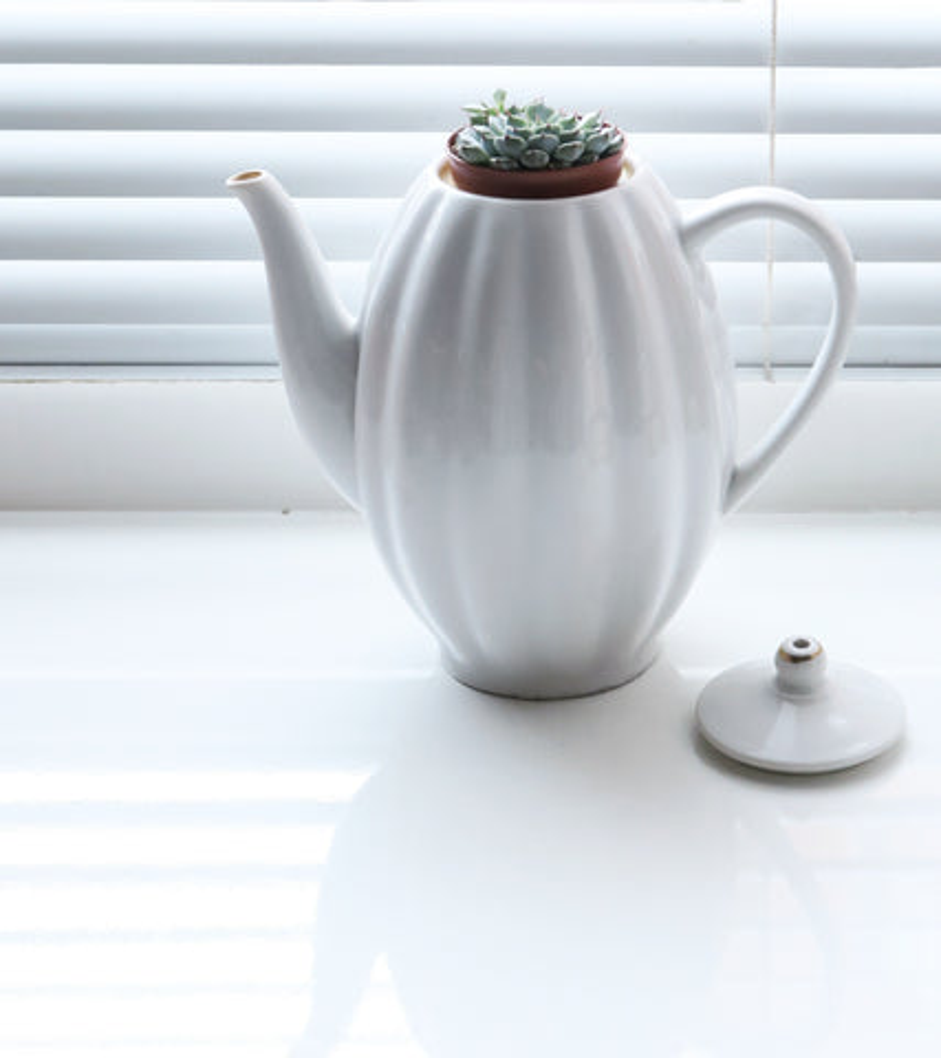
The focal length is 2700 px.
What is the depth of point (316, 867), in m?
0.940
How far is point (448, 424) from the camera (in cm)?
95.0
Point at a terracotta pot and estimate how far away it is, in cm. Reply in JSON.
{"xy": [534, 177], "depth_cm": 94.1}
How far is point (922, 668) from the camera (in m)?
1.042
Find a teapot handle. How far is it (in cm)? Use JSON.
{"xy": [834, 333], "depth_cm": 99.0}
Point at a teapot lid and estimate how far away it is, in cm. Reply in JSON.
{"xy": [801, 713], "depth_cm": 98.5}
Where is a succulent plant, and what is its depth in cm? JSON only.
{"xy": [534, 137], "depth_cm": 94.4}
